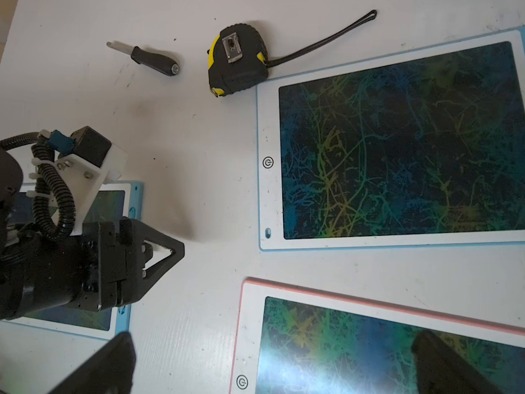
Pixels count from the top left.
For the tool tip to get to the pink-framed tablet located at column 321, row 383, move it 0.050 meters to the right, 0.184 meters down and 0.101 meters forward.
